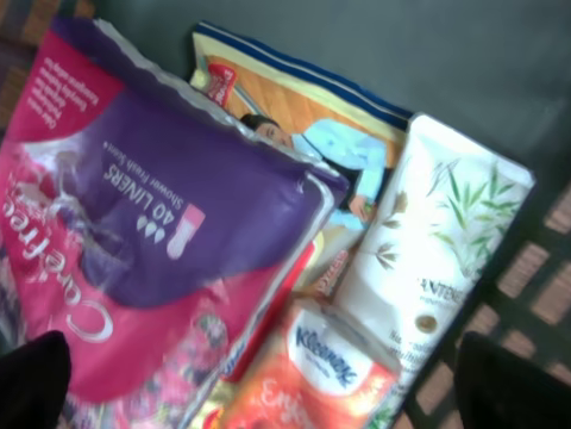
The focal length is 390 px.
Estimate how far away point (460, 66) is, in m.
0.187
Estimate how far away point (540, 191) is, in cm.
18.7
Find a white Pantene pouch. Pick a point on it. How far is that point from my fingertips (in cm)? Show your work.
Where the fingertips would meet: pixel (250, 352), depth ~ 9.5 cm
White Pantene pouch: pixel (458, 188), depth ~ 18.3 cm
Ahead = object depth - fingertip depth = 18.3 - 9.5 = 8.8 cm
Right of the fingertips ~ 9.8 cm
Down from the fingertips ~ -4.6 cm
Distance = sqrt(ahead**2 + right**2 + down**2) = sqrt(8.8**2 + 9.8**2 + (-4.6)**2) = 14.0 cm
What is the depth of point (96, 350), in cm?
12.6
